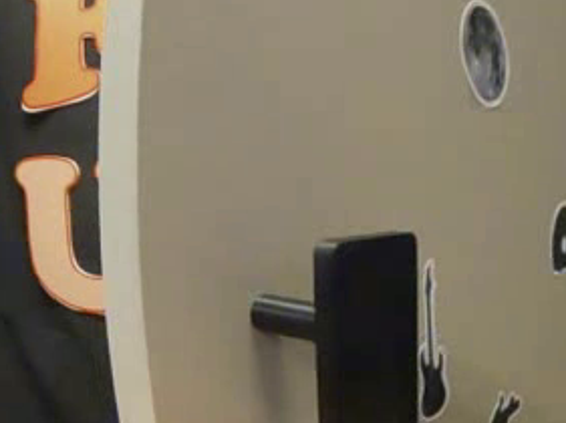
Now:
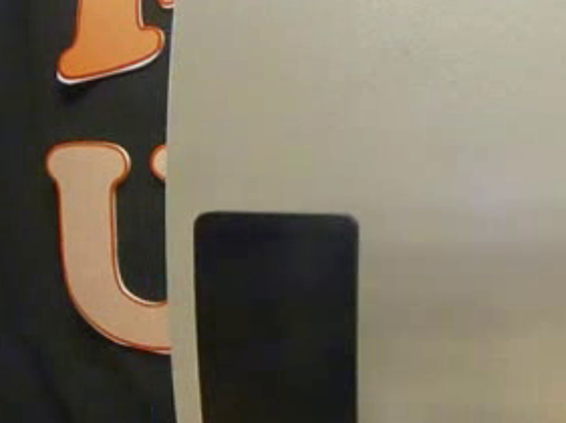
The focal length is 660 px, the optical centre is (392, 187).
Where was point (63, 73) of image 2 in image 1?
[26, 104]
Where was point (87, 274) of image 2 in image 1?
[48, 257]
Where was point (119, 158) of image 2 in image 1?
[70, 167]
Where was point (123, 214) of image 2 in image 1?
[75, 210]
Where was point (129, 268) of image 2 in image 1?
[80, 251]
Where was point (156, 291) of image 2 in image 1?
[96, 267]
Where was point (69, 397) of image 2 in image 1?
[34, 357]
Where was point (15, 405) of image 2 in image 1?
out of view
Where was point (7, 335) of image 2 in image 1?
out of view
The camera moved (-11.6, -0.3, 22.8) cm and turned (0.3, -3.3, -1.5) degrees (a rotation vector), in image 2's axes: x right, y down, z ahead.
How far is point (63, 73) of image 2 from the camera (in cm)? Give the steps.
In image 1: (26, 104)
Lens distortion: too large to triangulate
Depth ≈ 85.6 cm
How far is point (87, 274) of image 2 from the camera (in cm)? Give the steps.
In image 1: (48, 257)
Lens distortion: too large to triangulate
Depth ≈ 82.9 cm
